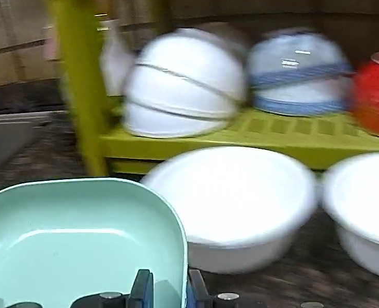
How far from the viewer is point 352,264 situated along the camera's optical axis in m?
0.279

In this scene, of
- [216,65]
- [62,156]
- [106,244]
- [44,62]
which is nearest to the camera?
[106,244]

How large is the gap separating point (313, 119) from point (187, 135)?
5.39 inches

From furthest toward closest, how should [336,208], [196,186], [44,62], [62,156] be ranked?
1. [44,62]
2. [62,156]
3. [196,186]
4. [336,208]

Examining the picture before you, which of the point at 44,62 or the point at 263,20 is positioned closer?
the point at 263,20

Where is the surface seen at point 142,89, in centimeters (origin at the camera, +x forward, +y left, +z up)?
(39.8, 4.9, 6.8)

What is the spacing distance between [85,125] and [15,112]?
1.669ft

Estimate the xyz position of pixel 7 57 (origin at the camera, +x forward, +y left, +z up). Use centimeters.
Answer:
(79.4, 40.9, 22.8)

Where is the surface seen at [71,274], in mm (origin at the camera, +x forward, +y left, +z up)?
(171, 56, -57)

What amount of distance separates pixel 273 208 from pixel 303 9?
38.9 centimetres

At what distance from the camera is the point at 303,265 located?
28.7 centimetres

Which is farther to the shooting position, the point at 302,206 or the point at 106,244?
the point at 302,206

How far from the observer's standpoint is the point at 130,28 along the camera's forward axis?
67.5cm

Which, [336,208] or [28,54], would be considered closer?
[336,208]

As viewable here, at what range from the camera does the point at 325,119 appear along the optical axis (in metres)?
0.400

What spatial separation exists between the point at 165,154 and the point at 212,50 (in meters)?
0.120

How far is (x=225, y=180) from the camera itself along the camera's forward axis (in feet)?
1.102

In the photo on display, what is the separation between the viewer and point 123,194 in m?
0.183

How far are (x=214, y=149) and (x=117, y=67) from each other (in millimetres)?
222

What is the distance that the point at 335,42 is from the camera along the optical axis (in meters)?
0.567

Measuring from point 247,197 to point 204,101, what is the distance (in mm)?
113

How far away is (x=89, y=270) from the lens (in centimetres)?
17.2

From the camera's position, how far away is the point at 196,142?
1.260 ft
